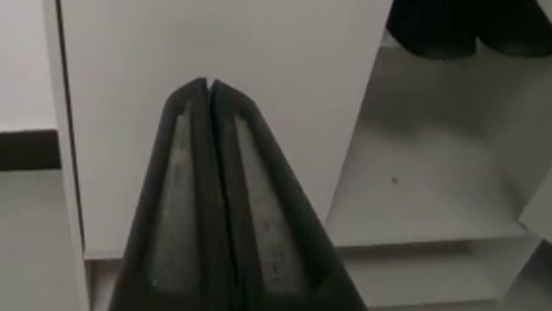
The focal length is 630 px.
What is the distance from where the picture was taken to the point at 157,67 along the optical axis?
475mm

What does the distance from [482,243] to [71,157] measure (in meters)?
0.576

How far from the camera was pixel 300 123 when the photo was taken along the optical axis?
1.844ft

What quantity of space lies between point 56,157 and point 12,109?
3.90 inches

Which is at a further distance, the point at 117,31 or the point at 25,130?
the point at 25,130

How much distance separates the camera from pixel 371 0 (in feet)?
1.604

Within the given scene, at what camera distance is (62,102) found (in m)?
0.461

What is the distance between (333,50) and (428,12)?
16.0cm

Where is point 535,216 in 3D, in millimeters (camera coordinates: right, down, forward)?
(278, 66, 748)

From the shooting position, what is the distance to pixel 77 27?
426 millimetres

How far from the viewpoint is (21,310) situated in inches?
28.97

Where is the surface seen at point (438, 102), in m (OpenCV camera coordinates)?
(0.215, -0.074, 0.901)

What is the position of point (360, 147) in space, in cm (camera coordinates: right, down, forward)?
(10.1, -1.0, 81.7)

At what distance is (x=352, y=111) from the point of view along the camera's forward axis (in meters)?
0.565

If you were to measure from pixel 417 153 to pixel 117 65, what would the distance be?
47.3 centimetres

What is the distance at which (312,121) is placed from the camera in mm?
564

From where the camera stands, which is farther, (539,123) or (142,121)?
(539,123)

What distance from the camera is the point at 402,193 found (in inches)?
30.71

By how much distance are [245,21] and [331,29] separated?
71 millimetres

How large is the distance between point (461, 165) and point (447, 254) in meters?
0.136

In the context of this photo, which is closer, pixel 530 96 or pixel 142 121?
pixel 142 121
